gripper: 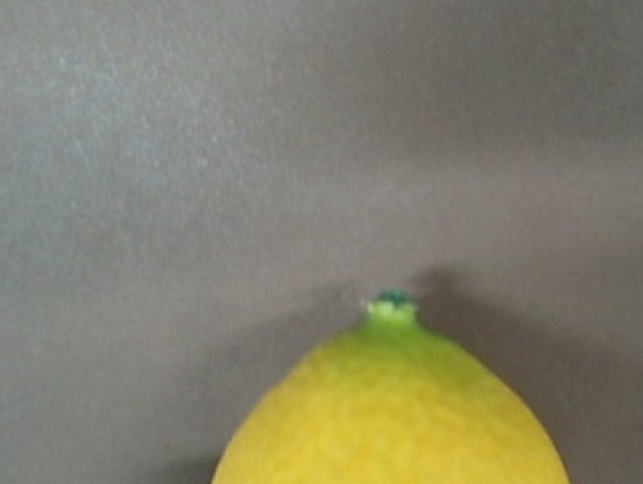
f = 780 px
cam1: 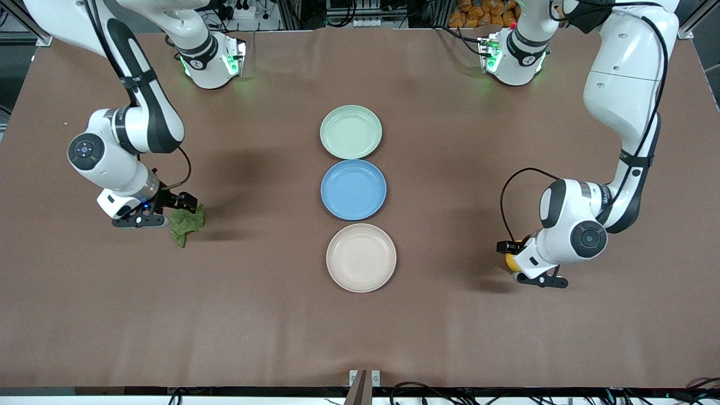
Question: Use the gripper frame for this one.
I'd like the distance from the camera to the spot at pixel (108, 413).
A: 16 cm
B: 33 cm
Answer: A: 16 cm

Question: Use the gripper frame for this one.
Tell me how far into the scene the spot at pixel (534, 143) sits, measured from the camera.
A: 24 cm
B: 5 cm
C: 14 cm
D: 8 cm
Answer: C: 14 cm

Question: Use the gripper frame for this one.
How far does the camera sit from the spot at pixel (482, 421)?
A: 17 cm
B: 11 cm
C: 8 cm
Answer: B: 11 cm

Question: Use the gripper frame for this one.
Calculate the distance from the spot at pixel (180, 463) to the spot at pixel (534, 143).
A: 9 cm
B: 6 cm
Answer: A: 9 cm

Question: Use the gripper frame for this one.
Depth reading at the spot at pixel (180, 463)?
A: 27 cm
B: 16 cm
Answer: B: 16 cm

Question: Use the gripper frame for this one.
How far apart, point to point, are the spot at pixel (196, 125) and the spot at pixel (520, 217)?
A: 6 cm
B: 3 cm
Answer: A: 6 cm

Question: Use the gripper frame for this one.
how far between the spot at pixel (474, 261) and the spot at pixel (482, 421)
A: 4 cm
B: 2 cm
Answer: A: 4 cm

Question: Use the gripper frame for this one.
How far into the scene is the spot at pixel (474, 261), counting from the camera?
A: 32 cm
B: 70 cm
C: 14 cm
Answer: C: 14 cm

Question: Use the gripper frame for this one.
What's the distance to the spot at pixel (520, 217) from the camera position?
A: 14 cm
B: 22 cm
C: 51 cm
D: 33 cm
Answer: A: 14 cm

